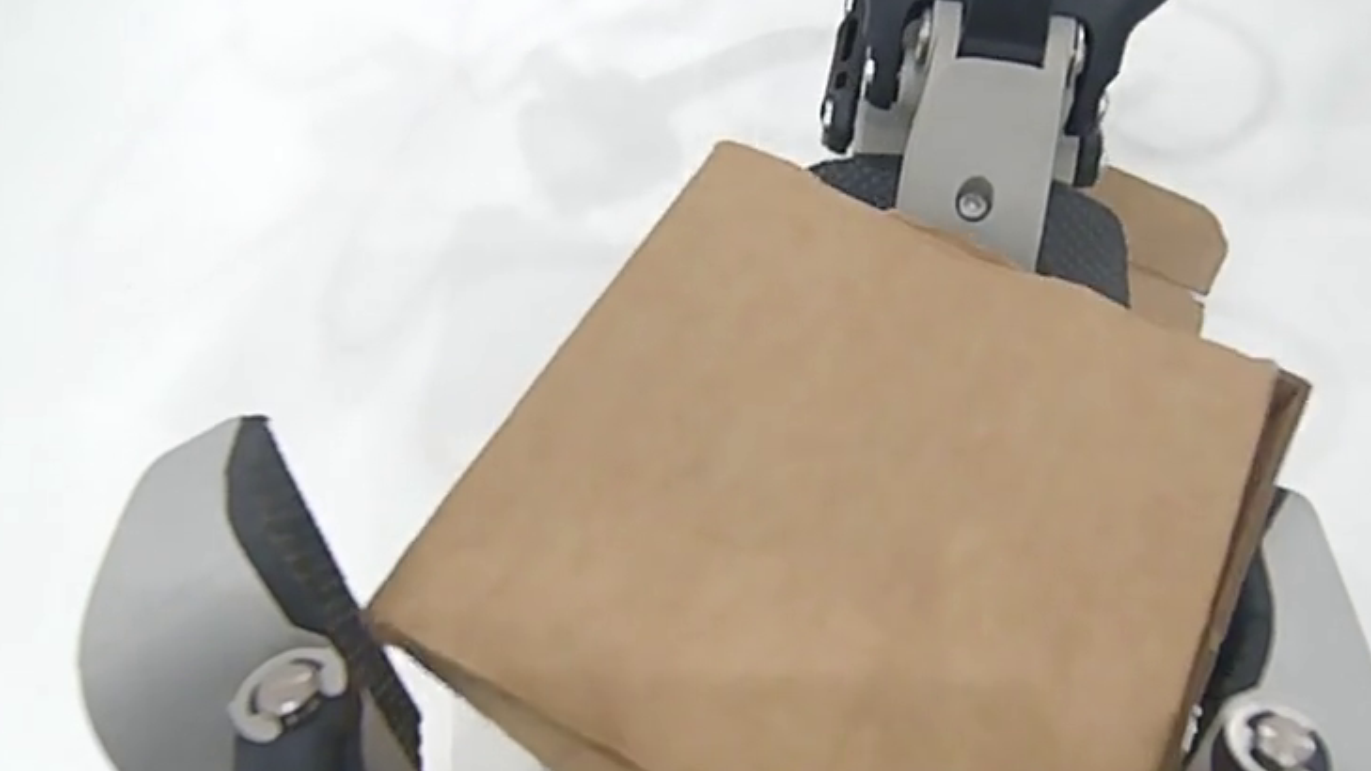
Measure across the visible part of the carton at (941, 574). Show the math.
Real size ≈ 8.2 cm
Edges: (556, 354), (1183, 712)
Size in pixels = √((1183 − 556)² + (712 − 354)²) = 722 px
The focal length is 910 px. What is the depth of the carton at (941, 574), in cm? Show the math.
Depth = focal length × real size ÷ size in pixels = 910 × 8.2 ÷ 722 = 10.3 cm
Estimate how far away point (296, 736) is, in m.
0.073
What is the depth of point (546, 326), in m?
0.209
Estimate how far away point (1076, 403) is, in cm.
10.7
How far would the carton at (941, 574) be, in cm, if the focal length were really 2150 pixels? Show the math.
Depth = focal length × real size ÷ size in pixels = 2150 × 8.2 ÷ 722 = 24.4 cm
